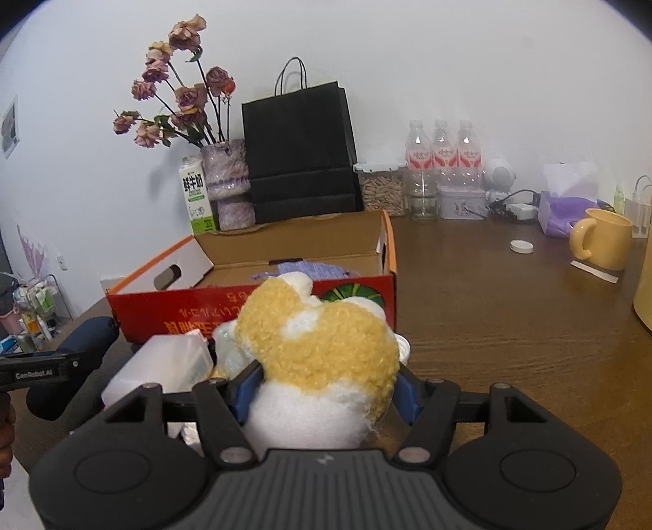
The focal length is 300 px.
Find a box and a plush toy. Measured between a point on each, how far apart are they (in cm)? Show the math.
Box: at (184, 302), depth ≈ 28.0 cm
Plush toy: at (329, 357), depth ≈ 10.8 cm
Offset in the image plane ≈ 14.4 cm
Depth offset = 28.0 − 10.8 = 17.2 cm
Total distance = √(offset in the image plane² + depth offset²) = √(14.4² + 17.2²) = 22.4 cm
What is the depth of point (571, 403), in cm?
16.7
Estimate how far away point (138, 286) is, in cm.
35.3
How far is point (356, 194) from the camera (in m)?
0.670
